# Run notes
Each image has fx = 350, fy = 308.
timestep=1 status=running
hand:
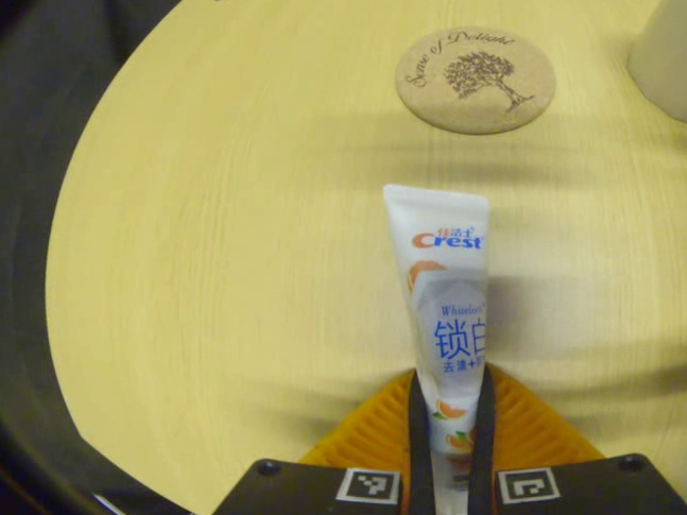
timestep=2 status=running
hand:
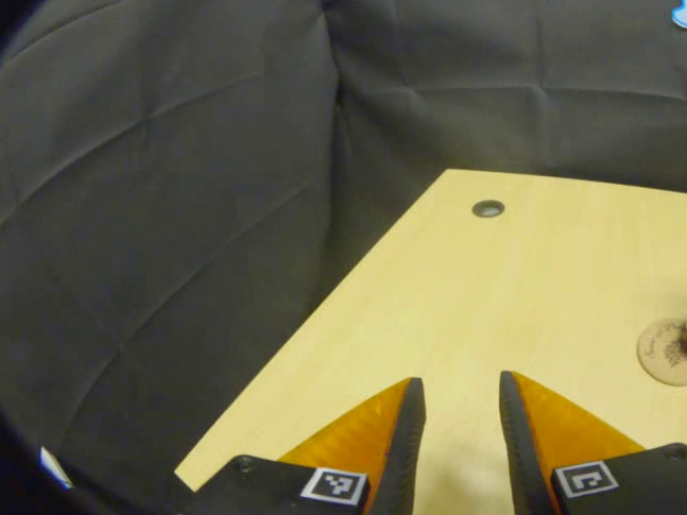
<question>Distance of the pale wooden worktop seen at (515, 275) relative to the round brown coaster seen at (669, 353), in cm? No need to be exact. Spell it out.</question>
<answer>twenty-five centimetres</answer>
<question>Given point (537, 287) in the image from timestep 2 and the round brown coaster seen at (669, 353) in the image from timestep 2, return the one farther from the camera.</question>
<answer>point (537, 287) in the image from timestep 2</answer>
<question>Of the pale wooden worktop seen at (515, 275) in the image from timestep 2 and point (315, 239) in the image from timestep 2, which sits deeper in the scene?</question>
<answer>point (315, 239) in the image from timestep 2</answer>
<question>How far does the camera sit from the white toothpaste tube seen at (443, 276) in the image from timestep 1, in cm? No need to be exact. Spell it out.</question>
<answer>ten centimetres</answer>
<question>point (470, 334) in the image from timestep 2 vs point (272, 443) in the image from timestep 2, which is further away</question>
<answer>point (470, 334) in the image from timestep 2</answer>
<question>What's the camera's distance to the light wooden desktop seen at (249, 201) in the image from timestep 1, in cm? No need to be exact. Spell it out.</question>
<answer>eighteen centimetres</answer>
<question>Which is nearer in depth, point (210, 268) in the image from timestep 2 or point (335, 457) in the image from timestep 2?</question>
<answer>point (335, 457) in the image from timestep 2</answer>
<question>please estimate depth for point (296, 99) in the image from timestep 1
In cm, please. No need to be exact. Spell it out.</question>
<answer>nineteen centimetres</answer>
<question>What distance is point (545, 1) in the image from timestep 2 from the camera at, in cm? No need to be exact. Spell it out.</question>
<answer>forty-one centimetres</answer>
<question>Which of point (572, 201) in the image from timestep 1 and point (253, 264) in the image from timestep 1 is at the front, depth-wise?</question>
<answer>point (572, 201) in the image from timestep 1</answer>
